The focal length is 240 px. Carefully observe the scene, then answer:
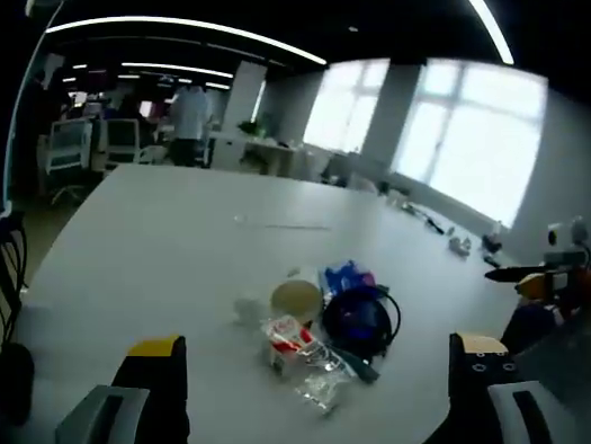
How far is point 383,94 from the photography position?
2992mm

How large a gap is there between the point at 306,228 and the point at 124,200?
1.750 ft

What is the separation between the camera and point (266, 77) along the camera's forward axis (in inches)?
223.57

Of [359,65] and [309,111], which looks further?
[309,111]

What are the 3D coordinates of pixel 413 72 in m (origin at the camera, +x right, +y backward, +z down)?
(1.581, -2.540, -2.107)

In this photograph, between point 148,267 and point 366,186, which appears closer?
point 148,267

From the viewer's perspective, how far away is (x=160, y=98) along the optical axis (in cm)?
256.9

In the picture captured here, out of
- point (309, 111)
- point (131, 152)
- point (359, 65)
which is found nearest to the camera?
point (131, 152)

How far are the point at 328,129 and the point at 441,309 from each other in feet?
13.261

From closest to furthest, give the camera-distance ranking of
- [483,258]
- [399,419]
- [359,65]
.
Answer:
[399,419], [483,258], [359,65]

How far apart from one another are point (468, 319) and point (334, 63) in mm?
4863

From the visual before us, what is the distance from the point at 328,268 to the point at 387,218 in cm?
75.6

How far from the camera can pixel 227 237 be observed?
0.509m

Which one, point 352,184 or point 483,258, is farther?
point 352,184

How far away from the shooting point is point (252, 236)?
1.790ft

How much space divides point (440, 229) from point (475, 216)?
1.301m

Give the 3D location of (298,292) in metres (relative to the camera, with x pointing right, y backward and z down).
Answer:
(0.004, -0.302, 0.091)

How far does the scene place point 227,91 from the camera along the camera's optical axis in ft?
16.570

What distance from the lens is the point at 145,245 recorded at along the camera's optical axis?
389 mm

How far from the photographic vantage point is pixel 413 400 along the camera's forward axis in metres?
0.214

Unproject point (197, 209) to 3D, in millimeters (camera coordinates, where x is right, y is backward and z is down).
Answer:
(-263, -603, -37)

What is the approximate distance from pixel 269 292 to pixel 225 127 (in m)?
5.581

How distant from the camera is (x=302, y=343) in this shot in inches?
8.74
